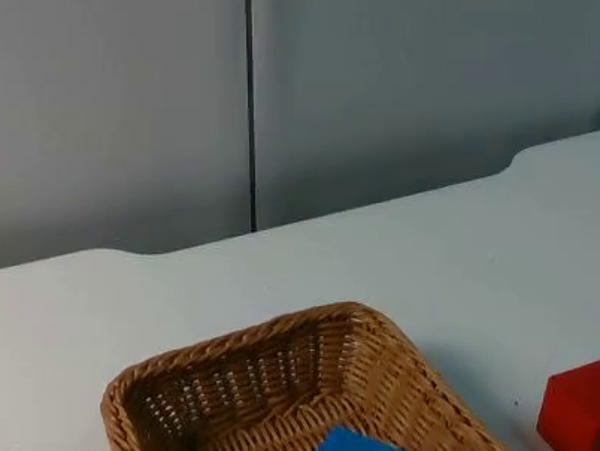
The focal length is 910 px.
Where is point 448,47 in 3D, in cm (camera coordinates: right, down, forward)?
(13.4, -16.0, 83.9)

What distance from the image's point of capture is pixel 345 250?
779mm

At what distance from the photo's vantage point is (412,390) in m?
0.57

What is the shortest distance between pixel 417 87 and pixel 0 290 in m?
0.41

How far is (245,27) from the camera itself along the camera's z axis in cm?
75.1

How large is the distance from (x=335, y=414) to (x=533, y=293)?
21.6 centimetres

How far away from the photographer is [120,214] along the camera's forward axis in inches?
31.77

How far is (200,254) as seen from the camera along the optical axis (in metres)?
0.77

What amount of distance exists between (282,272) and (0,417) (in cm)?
24.7

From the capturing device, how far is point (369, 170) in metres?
0.88

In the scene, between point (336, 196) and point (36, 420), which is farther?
point (336, 196)

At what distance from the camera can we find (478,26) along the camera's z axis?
83.9 cm

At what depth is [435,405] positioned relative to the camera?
551mm

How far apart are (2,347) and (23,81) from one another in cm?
20.1

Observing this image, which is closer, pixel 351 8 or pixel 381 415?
pixel 381 415

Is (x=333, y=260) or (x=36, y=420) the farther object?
(x=333, y=260)

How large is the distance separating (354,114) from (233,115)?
116mm

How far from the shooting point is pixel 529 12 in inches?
33.60

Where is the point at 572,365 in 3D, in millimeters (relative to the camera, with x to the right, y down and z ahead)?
(201, 103, 666)

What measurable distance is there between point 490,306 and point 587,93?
1.096 feet

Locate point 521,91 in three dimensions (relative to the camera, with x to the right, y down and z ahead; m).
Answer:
(0.217, -0.130, 0.906)
